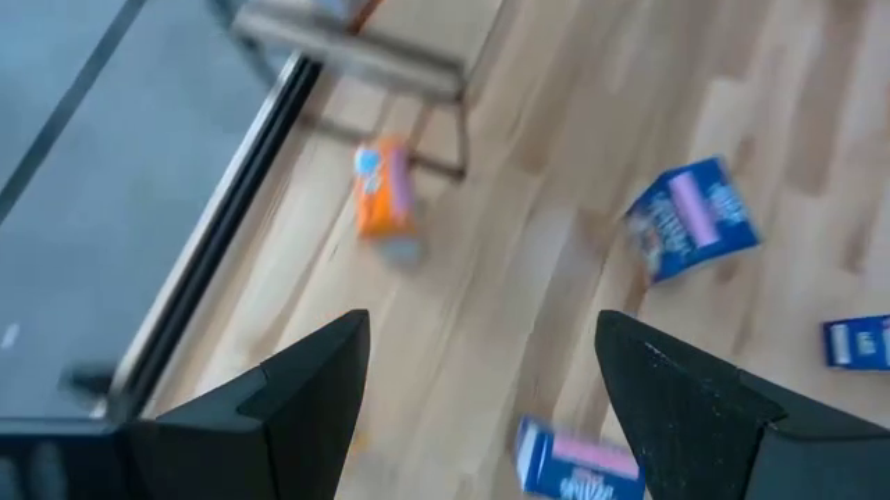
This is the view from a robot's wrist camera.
Distance the end effector must still advance to draw level with the blue box located at 857,335 in inches? Round it. Digits only. 9
How far must the arm move sideways so the gripper is aligned with the blue box located at 857,335 in inches? Round it. Digits only. Use signs: + is left. -13
State the up/down offset of the blue box located at 857,335 from the gripper's pointing line in the tool frame. In inches, please. Round it. Digits only. Use signs: + is down. +5
